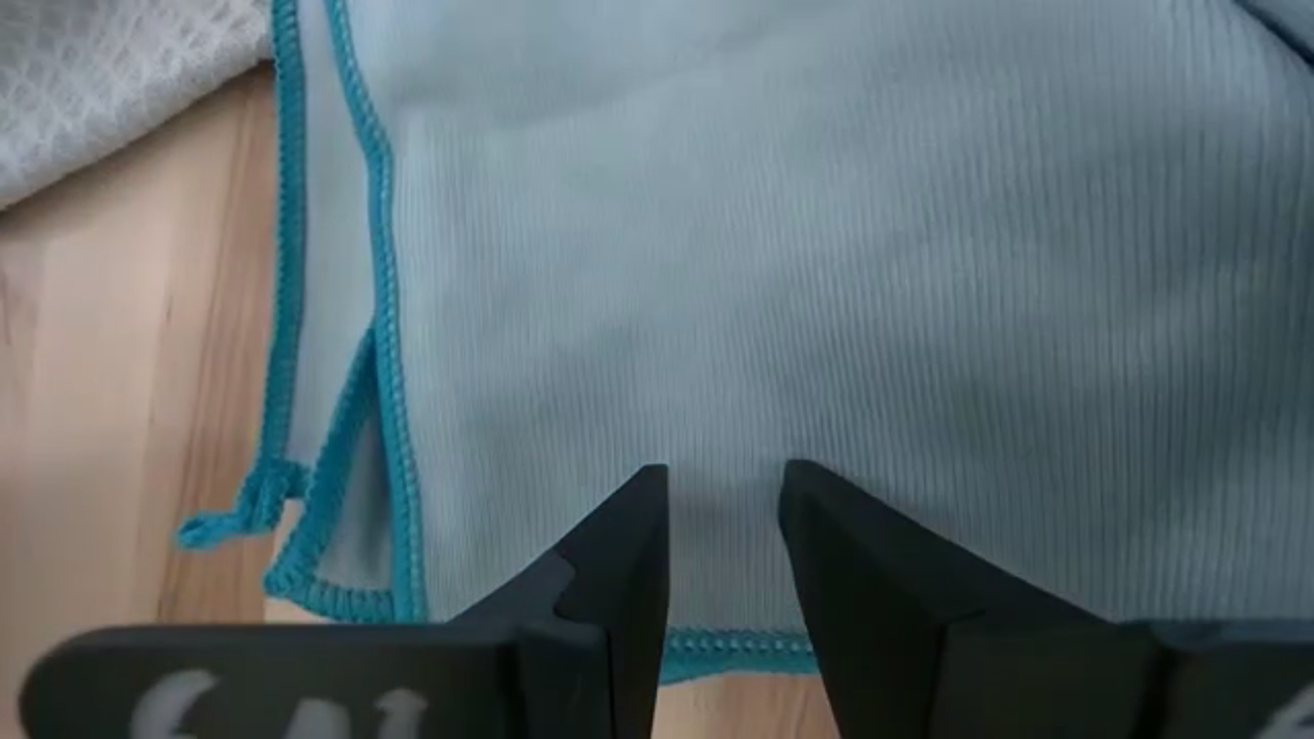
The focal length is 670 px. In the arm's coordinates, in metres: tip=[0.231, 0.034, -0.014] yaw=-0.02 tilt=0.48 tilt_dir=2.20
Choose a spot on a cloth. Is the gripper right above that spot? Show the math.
Cloth: at (824, 245)
Spot straight below the gripper: (724, 492)
Error right in the picture ≈ 0.016 m
Error up in the picture ≈ 0.039 m
Picture right, in the arm's axes = (cos(yaw), sin(yaw)) = (cos(-0.02), sin(-0.02)) = (1.000, -0.020)
Picture up, in the arm's axes = (-sin(yaw), cos(yaw)) = (0.020, 1.000)
Move = error right × picture right + error up × picture up = 0.016 × (1.000, -0.020) + 0.039 × (0.020, 1.000) = (0.017, 0.039) m
Target = tip + move = (0.231, 0.034) + (0.017, 0.039) = (0.248, 0.073) m
Length of the move = √(0.017² + 0.039²) = 0.043 m
Lined up (within 0.02 m)? 0.043 ≥ 0.02, so no
